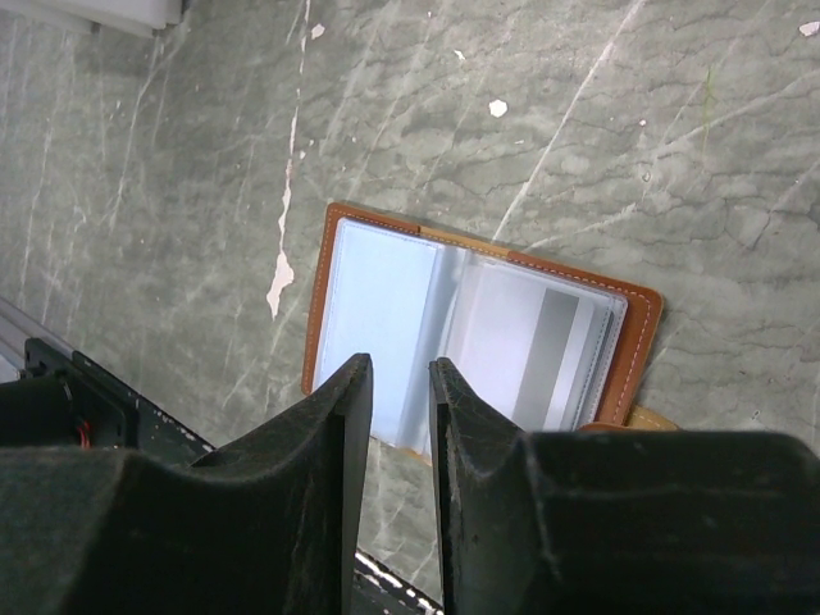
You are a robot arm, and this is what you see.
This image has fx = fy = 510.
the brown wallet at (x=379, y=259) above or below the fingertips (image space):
above
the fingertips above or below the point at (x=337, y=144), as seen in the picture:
below
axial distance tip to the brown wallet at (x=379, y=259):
7.5 cm
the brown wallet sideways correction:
1.5 cm left
